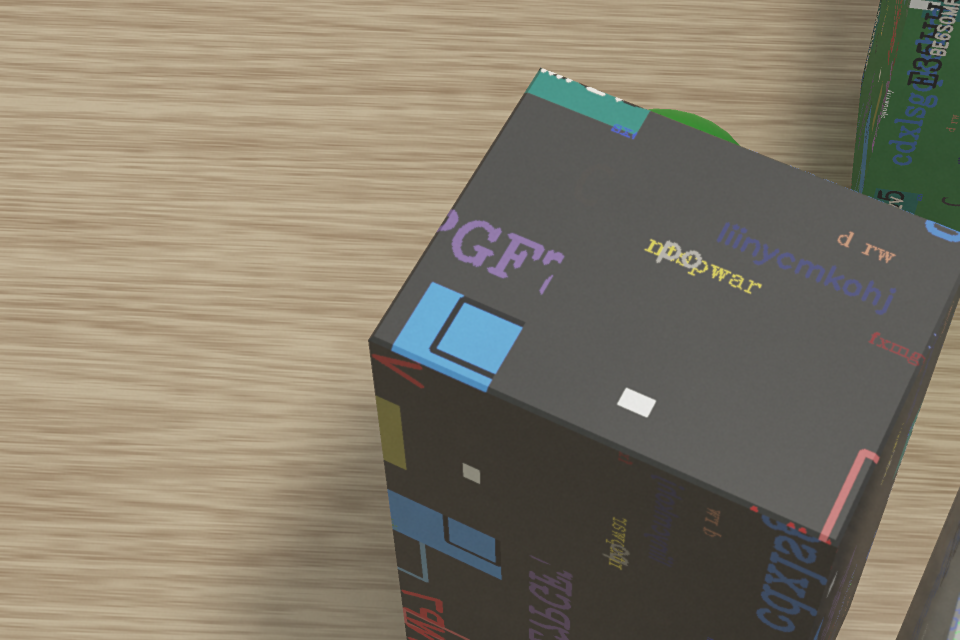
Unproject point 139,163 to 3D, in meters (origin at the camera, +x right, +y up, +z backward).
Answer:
(-0.099, 0.046, -0.580)

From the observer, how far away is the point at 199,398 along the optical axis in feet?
1.768

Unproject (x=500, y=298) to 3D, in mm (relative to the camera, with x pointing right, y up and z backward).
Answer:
(4, 4, -354)

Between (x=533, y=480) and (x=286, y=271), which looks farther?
(x=286, y=271)

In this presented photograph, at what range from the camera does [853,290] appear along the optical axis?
353 mm

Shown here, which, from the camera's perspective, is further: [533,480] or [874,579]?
[874,579]

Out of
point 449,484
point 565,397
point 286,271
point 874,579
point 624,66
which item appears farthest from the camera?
point 624,66

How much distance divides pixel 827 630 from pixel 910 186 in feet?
0.462

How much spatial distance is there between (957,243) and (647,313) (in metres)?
0.058

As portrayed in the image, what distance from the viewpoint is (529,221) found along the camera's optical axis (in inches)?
14.27

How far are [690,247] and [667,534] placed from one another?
5.2 cm

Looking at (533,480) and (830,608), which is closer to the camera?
(533,480)

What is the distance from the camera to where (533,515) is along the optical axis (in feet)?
1.236

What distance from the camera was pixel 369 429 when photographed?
53.3cm

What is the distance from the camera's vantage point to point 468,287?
355mm

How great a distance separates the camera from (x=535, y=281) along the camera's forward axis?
0.356 meters

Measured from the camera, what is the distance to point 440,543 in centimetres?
41.0

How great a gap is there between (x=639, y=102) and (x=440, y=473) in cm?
23.3

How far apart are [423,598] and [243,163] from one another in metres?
0.184

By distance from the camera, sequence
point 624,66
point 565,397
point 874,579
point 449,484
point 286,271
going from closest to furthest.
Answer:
point 565,397, point 449,484, point 874,579, point 286,271, point 624,66

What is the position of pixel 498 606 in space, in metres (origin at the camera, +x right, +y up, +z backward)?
(0.004, -0.061, -0.423)

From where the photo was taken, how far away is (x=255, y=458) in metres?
0.529

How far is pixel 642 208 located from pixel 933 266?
0.053 m
